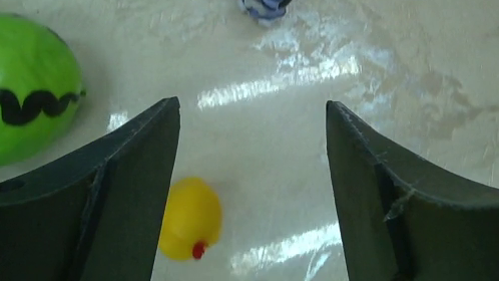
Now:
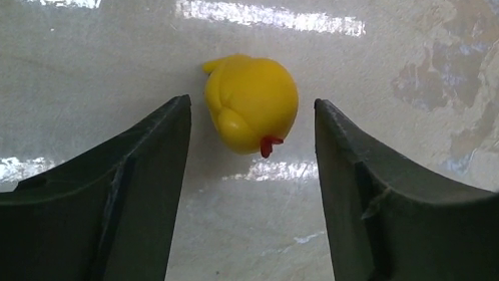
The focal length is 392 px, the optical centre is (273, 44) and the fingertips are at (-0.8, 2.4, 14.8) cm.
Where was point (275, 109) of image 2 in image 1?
[197, 221]
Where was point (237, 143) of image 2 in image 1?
[176, 253]
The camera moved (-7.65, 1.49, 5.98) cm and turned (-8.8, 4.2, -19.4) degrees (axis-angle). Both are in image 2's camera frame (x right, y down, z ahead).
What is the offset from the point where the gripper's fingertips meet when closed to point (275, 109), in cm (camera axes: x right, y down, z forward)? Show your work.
Match in image 1: (197, 221)
Lens distortion: small
Without the rotation = (197, 221) rotated by (8.8, -4.2, 19.4) degrees = (128, 118)
Parallax in x = 128 - 275 = -147 px
Pixels from centre = 128 - 273 = -145 px
Depth = (focal length * move right - pixels from centre * move ahead) / parallax = (392 * (-7.65) - (-145) * 5.98) / (-147) = (-2998.8 - (-867.1)) / (-147) = -2131.7 / (-147) = 14.5 cm
Right of the camera = (x - centre x) * depth / focal length = (275 - 273) * 14.5 / 392 = 0.1 cm
Down from the camera = (y - centre y) * depth / focal length = (109 - 44) * 14.5 / 392 = 2.4 cm
Offset = (right, down, depth) - fingertips = (0.1, 2.4, 14.5) - (-0.8, 2.4, 14.8) = (0.9, 0.0, -0.3) cm
If I closed now, would that point be between the fingertips? yes
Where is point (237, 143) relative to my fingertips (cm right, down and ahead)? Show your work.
Match in image 1: (176, 253)
Lens distortion: small
Without the rotation = (176, 253) rotated by (8.8, -4.2, 19.4) degrees = (100, 140)
Parallax in x = 100 - 237 = -137 px
Pixels from centre = 100 - 273 = -173 px
Depth = (focal length * move right - pixels from centre * move ahead) / parallax = (392 * (-7.65) - (-173) * 5.98) / (-137) = (-2998.8 - (-1034.54)) / (-137) = -1964.26 / (-137) = 14.3 cm
Right of the camera = (x - centre x) * depth / focal length = (237 - 273) * 14.3 / 392 = -1.3 cm
Down from the camera = (y - centre y) * depth / focal length = (143 - 44) * 14.3 / 392 = 3.6 cm
Offset = (right, down, depth) - fingertips = (-1.3, 3.6, 14.3) - (-0.8, 2.4, 14.8) = (-0.5, 1.2, -0.5) cm
If I closed now, would that point be between the fingertips? yes
